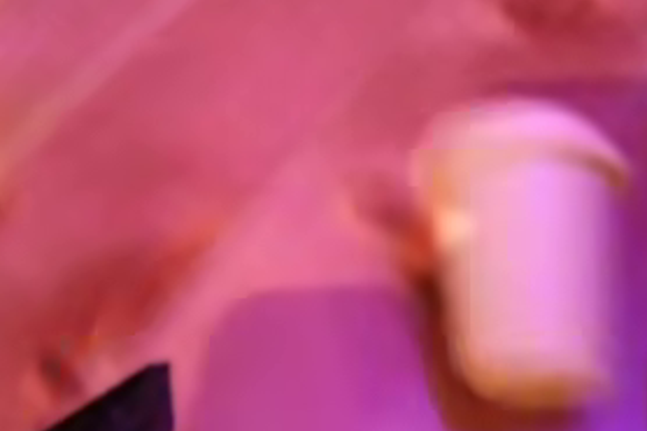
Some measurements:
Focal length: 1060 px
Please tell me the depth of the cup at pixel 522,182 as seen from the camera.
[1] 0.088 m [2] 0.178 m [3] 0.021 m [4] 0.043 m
2

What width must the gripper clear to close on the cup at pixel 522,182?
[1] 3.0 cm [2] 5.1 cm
1

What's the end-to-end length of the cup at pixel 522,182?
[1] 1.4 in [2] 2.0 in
2

